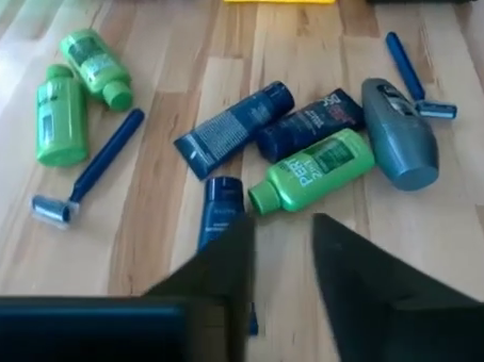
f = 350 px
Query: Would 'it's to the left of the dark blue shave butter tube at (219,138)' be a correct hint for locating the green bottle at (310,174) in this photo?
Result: no
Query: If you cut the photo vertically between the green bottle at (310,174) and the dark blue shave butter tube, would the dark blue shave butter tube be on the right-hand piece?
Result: no
